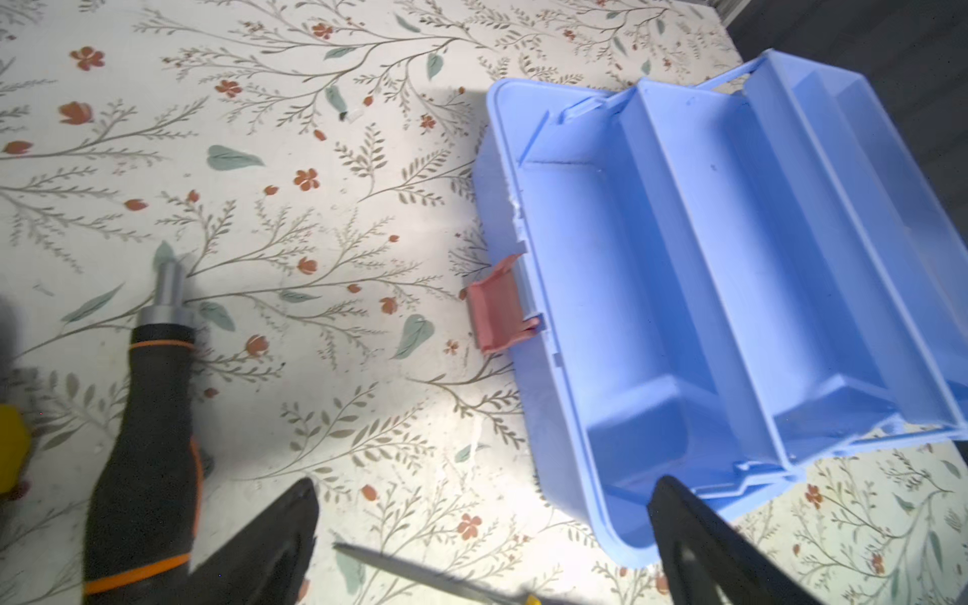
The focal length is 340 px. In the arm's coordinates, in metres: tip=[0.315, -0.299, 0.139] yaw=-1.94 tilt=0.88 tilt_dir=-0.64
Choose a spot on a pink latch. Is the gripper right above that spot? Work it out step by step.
Pink latch: pixel (502, 328)
Spot straight below the gripper: (417, 470)
Gap right in the image ~ 0.045 m
Gap up in the image ~ 0.077 m
Image right, in the arm's axes = (cos(yaw), sin(yaw)) = (cos(-1.94), sin(-1.94)) = (-0.361, -0.933)
Image up, in the arm's axes = (-sin(yaw), cos(yaw)) = (0.933, -0.361)
Move = gap right * image right + gap up * image up = 0.045 * (-0.361, -0.933) + 0.077 * (0.933, -0.361) = (0.056, -0.070) m
Target = tip + move = (0.315, -0.299) + (0.056, -0.070) = (0.371, -0.369) m
Length of the move = sqrt(0.056**2 + (-0.070)**2) = 0.090 m
Lined up (within 0.02 m)? 0.090 >= 0.02, so no
